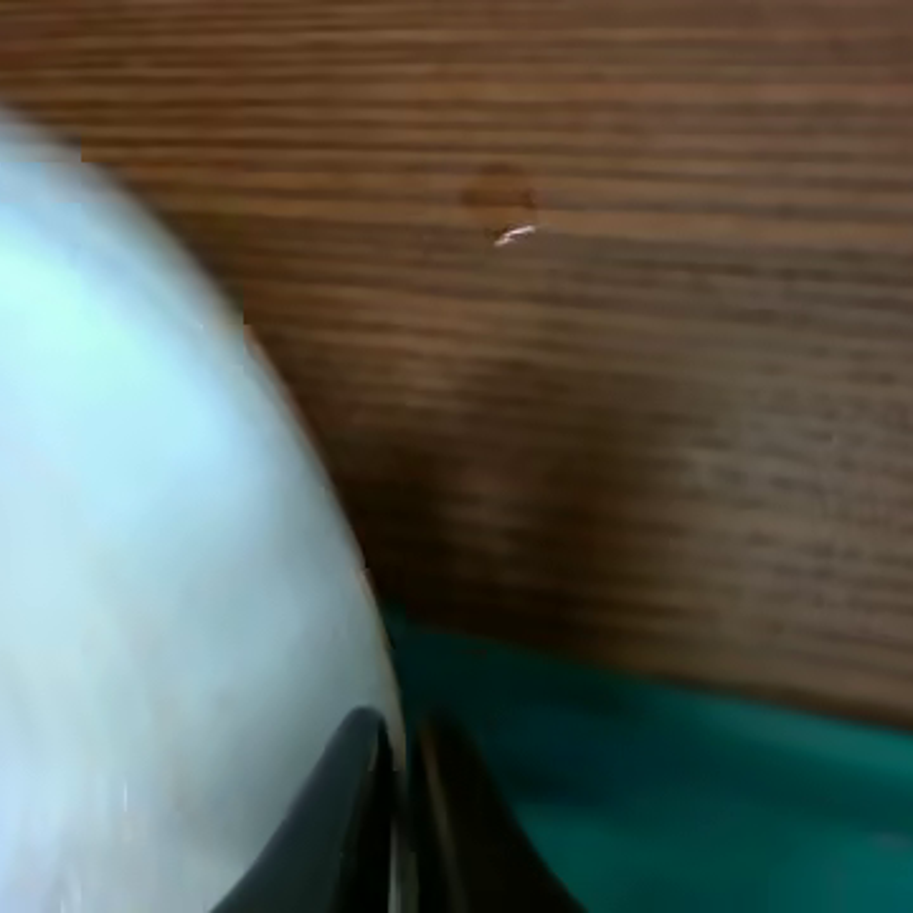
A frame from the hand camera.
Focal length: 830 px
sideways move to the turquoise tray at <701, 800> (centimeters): right: 4
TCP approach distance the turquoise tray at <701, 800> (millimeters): 8
